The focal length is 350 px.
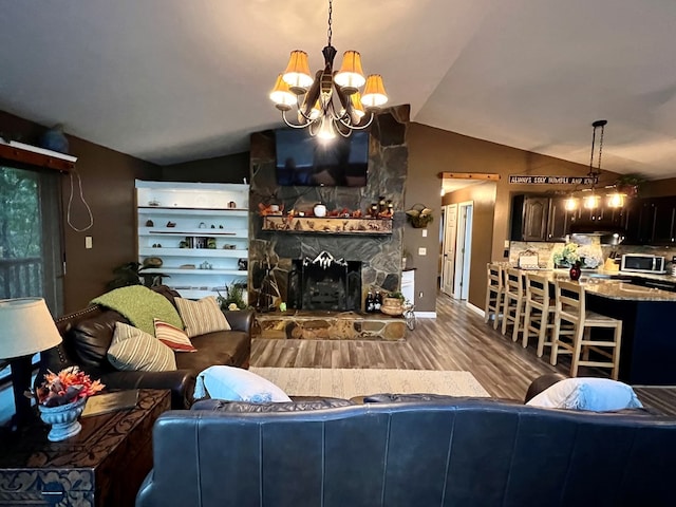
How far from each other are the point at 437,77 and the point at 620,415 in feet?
12.5

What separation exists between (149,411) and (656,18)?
4.06 m

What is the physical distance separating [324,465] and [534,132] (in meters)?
5.37

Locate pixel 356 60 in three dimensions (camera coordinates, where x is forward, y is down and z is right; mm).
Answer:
(2064, -1136, 109)

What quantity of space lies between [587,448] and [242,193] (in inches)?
201

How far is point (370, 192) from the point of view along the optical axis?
5.11 metres

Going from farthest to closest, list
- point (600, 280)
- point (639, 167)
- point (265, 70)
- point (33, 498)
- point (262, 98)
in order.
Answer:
point (639, 167) > point (600, 280) > point (262, 98) > point (265, 70) > point (33, 498)

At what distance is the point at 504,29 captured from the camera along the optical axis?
293 centimetres

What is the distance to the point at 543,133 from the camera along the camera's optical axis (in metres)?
4.96

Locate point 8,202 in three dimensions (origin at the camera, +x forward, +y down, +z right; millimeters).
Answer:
(2898, -424, -2722)

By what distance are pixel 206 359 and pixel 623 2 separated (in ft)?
12.6

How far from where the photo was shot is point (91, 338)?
2.11m

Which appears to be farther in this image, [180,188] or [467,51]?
[180,188]

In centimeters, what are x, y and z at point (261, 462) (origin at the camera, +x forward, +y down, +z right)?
(113, 67, -25)

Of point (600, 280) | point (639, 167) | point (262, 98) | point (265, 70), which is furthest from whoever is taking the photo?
point (639, 167)

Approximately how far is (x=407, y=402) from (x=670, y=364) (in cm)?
380

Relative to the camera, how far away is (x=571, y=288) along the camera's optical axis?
3.70m

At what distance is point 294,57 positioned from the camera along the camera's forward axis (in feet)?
6.90

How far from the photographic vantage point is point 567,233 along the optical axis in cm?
571

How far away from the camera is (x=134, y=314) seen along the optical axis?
8.39 ft

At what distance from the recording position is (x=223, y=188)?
520 centimetres

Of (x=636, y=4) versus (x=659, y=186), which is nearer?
(x=636, y=4)
